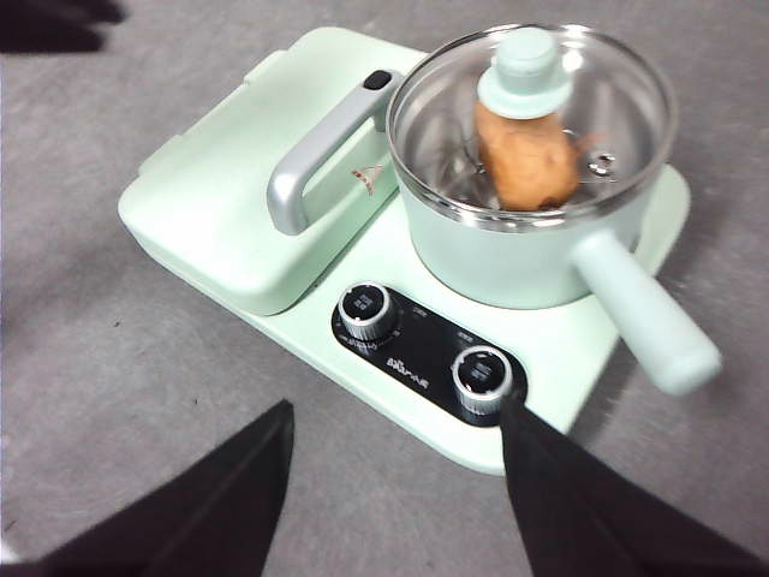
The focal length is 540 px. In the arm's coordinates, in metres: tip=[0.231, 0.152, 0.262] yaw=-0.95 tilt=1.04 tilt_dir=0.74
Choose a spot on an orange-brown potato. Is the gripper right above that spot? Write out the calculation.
Orange-brown potato: pixel (526, 155)
Going straight down, the gripper lands: below the picture
Offset right in the picture ≈ 0.055 m
Offset up in the picture ≈ 0.189 m
Picture right, in the arm's axes = (cos(yaw), sin(yaw)) = (cos(-0.95), sin(-0.95)) = (0.582, -0.813)
Picture up, in the arm's axes = (-sin(yaw), cos(yaw)) = (0.813, 0.582)
Move = offset right × picture right + offset up × picture up = 0.055 × (0.582, -0.813) + 0.189 × (0.813, 0.582) = (0.186, 0.065) m
New position = tip + move = (0.231, 0.152) + (0.186, 0.065) = (0.417, 0.217) m
Distance to move = √(0.186² + 0.065²) = 0.197 m
Lined up (within 0.02 m)? 0.197 ≥ 0.02, so no
